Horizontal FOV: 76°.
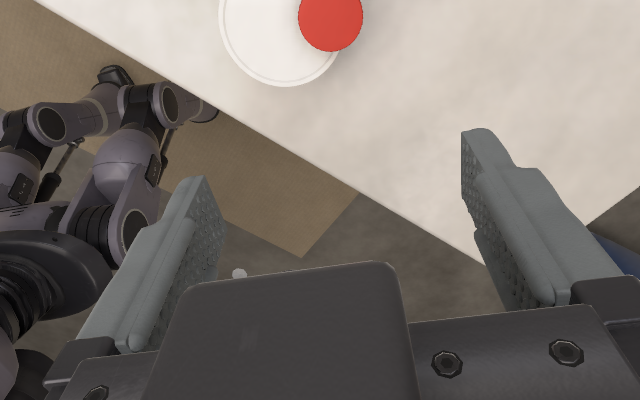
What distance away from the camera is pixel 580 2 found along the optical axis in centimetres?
45.4

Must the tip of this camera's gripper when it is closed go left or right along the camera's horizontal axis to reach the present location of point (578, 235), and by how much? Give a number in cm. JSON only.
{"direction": "right", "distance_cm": 5.3}

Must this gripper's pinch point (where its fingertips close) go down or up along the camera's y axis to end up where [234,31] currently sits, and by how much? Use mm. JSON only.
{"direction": "up", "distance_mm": 160}

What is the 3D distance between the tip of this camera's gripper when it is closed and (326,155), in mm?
417

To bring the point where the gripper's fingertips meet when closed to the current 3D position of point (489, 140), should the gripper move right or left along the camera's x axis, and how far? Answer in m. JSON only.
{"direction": "right", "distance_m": 0.050}

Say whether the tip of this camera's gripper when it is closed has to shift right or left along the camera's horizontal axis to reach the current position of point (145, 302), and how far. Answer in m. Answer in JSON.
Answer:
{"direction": "left", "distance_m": 0.050}

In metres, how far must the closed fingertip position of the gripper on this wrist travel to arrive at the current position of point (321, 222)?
1.545

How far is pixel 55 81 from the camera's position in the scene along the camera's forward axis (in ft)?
4.511

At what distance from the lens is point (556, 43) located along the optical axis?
0.479 m

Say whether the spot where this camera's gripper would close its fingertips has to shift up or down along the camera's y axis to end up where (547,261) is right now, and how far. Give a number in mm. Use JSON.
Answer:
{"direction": "down", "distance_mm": 20}

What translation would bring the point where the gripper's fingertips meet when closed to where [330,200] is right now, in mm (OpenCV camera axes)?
(36, 8, 1476)

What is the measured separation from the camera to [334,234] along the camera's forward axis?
5.728 ft

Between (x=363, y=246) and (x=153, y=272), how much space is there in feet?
5.558

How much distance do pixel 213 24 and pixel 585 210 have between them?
1.920 feet

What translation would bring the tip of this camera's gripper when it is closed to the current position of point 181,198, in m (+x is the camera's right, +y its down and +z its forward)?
(-0.054, 0.006, -0.015)

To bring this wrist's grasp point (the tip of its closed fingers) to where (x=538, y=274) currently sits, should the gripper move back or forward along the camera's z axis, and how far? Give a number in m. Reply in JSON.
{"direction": "back", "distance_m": 0.070}

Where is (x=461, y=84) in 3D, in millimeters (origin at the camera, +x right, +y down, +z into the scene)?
(176, -144, 509)

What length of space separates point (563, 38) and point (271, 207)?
1296 millimetres

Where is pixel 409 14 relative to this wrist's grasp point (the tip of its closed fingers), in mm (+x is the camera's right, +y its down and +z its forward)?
(96, -204, 306)

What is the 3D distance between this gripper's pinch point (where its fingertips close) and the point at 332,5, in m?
0.274
